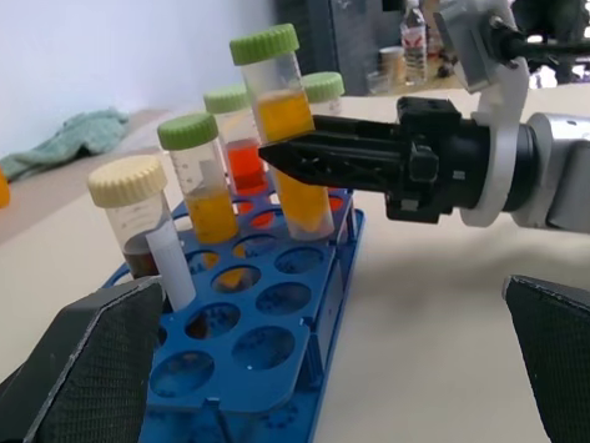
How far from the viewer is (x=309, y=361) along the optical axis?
8.93 inches

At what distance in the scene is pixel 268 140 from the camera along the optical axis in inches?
10.47

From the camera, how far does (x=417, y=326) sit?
262 millimetres

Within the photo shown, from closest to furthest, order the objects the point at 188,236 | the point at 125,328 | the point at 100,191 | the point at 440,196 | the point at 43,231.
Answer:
the point at 125,328 < the point at 100,191 < the point at 440,196 < the point at 188,236 < the point at 43,231

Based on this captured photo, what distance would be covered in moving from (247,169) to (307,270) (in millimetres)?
125

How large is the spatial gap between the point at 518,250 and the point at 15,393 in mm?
301

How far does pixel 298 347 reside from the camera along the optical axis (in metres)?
0.20

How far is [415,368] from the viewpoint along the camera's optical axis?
235mm

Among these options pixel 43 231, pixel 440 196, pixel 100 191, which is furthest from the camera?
pixel 43 231

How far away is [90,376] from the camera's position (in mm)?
68

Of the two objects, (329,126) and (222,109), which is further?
(222,109)

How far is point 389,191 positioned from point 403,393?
4.04 inches

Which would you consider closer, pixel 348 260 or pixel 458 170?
pixel 458 170

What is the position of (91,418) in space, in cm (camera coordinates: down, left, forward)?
(2.8, 2.8, 6.7)

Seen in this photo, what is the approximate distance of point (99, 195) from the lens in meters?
0.22

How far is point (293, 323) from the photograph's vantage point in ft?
0.72

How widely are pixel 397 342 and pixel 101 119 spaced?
65.6 centimetres

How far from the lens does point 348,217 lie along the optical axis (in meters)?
0.34

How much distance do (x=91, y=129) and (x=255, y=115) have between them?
1.768ft

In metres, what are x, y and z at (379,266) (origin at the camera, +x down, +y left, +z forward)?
(0.030, -0.056, 0.323)

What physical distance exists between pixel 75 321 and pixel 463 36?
214 millimetres

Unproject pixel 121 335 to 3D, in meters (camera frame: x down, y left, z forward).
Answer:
(0.019, 0.028, 0.080)
